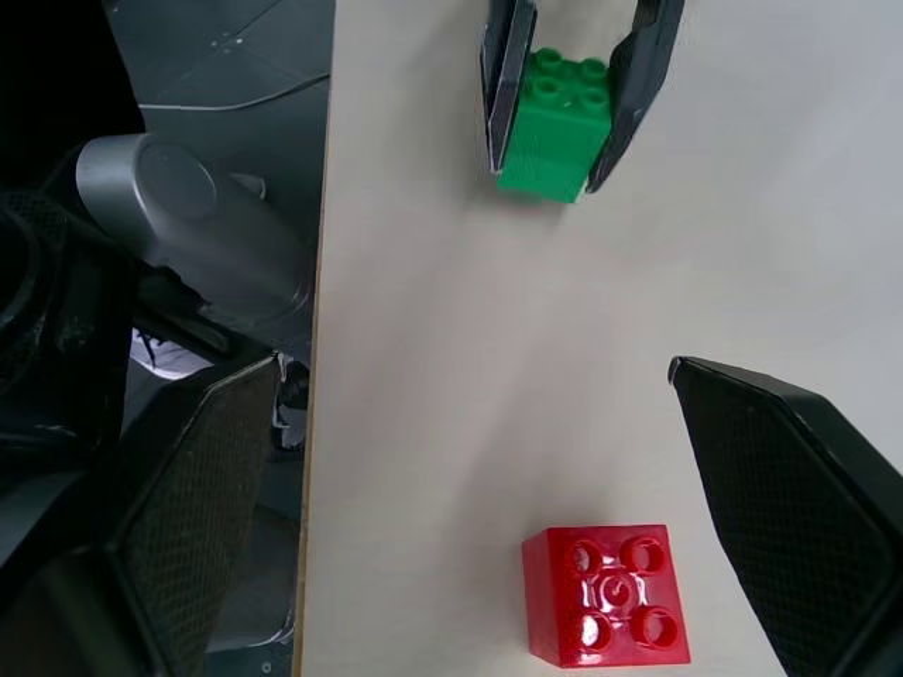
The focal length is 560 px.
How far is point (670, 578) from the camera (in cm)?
13.4
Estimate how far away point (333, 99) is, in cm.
24.1
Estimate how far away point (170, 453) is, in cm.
6.1
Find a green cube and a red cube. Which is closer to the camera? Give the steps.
Green cube: pixel (562, 120), depth ≈ 16.1 cm
Red cube: pixel (603, 600), depth ≈ 13.0 cm
Depths: 13.0 < 16.1
Closer to the camera: red cube
